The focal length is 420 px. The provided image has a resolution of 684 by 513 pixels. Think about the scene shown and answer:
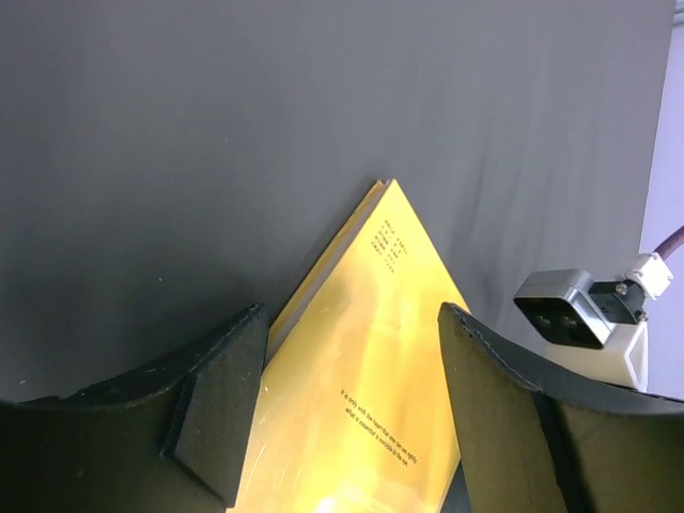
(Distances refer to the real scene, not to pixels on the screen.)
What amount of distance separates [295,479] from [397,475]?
66 mm

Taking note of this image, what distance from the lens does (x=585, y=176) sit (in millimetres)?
411

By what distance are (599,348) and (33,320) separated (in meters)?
0.242

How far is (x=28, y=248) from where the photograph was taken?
0.334 ft

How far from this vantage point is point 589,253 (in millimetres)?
445

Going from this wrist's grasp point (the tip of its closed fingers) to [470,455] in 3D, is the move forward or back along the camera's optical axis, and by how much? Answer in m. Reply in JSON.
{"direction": "back", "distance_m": 0.043}

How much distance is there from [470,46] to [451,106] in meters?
0.041

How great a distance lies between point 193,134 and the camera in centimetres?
12.8

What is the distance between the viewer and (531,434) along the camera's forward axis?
0.069m

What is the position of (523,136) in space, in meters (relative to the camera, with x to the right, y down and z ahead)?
(0.125, -0.086, 0.296)

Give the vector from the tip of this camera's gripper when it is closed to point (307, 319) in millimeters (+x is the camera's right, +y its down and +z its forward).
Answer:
(-16, 4, 6)

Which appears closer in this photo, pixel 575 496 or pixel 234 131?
pixel 575 496

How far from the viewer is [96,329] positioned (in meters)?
0.114

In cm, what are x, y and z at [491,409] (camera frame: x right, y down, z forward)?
(3.1, 3.3, 9.0)

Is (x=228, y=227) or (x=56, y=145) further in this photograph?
(x=228, y=227)

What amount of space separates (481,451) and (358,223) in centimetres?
10.1

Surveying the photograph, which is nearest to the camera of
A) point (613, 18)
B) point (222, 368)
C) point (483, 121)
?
point (222, 368)

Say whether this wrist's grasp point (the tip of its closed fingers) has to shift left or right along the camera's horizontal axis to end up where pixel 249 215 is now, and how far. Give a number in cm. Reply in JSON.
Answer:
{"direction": "left", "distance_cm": 3.5}

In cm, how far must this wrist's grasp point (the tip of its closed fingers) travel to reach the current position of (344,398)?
4.4

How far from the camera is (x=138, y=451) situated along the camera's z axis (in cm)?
6.3

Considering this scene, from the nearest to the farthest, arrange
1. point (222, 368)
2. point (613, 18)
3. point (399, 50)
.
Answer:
point (222, 368)
point (399, 50)
point (613, 18)

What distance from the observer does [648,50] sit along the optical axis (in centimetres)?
56.0

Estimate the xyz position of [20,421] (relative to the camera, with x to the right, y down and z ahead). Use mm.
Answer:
(-35, 18, 45)

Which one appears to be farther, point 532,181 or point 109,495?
point 532,181

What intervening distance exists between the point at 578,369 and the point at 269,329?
0.589 feet

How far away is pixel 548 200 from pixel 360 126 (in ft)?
0.759

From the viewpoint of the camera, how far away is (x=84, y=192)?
109 mm
